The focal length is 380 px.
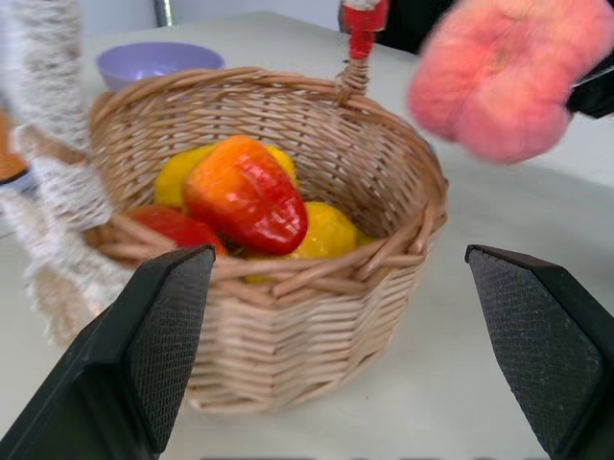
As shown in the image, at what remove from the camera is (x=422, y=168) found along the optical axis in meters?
0.21

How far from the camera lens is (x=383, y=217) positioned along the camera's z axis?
25.5 centimetres

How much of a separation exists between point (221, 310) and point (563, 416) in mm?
101

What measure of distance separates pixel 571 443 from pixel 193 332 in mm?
76

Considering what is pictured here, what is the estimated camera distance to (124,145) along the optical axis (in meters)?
0.23

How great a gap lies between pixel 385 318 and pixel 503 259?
0.10 meters

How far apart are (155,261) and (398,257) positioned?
97 millimetres

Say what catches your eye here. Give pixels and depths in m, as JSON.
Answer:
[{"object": "red-orange mango-like fruit", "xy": [247, 197], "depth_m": 0.195}]

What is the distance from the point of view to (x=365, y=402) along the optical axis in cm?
19.7

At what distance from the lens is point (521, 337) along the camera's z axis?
0.08m

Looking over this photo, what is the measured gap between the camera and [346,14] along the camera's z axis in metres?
0.22

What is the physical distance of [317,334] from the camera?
0.513 ft

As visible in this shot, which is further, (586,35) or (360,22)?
(360,22)

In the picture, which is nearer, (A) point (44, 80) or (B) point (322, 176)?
(A) point (44, 80)

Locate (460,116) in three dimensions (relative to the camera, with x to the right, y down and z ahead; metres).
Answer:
(0.058, -0.043, 0.141)

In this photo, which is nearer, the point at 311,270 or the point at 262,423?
the point at 311,270

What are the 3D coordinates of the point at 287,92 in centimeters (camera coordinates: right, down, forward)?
(-1.4, -9.9, 26.9)

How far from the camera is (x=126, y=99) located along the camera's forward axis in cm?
21.9
